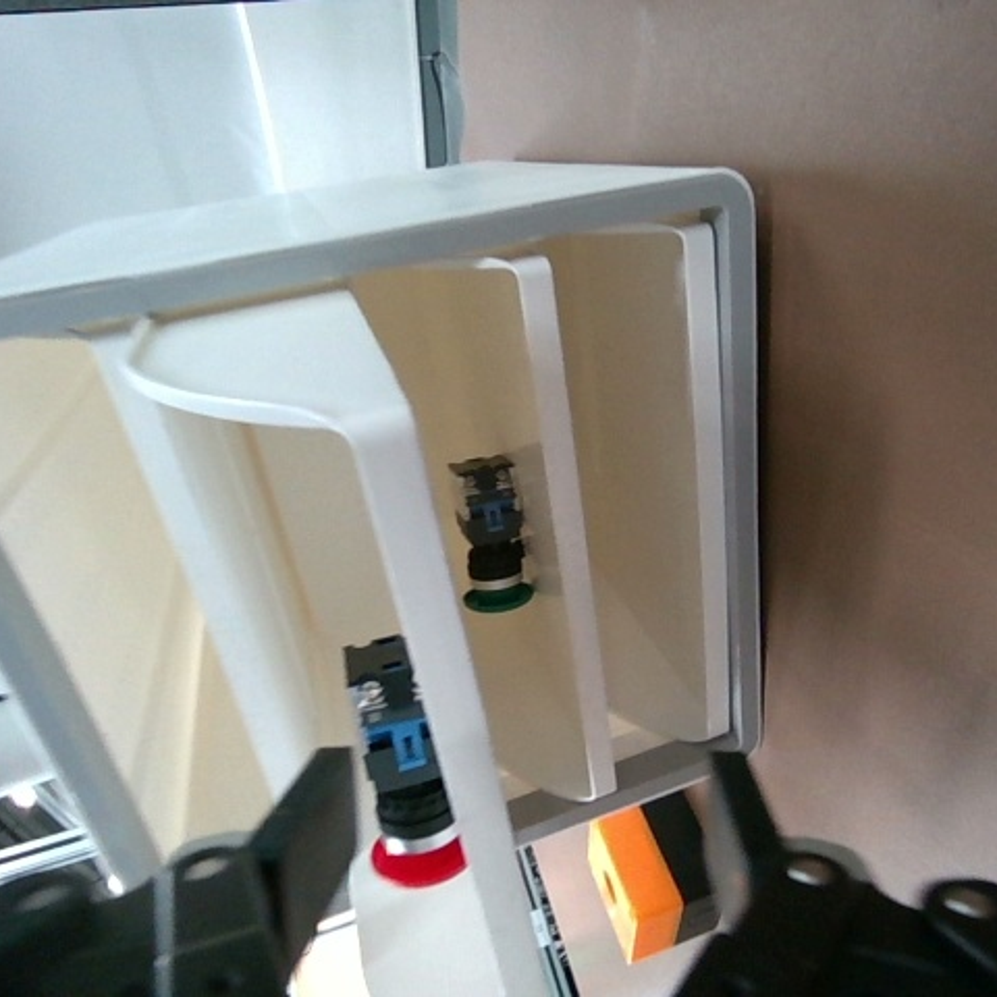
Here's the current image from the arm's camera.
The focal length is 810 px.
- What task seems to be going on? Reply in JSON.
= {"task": "picking or placing push buttons in a divided white bin"}
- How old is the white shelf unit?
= I can't tell its age from the photo.
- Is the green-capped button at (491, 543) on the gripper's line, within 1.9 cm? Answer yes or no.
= No.
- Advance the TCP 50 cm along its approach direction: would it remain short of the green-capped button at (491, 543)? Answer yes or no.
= No.
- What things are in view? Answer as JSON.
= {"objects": ["white shelf unit with dividers", "push button with red cap", "push button with green cap", "orange and black object", "black gripper fingers", "brownish surface"]}
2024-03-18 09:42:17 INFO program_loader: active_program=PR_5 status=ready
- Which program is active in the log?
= PR_5
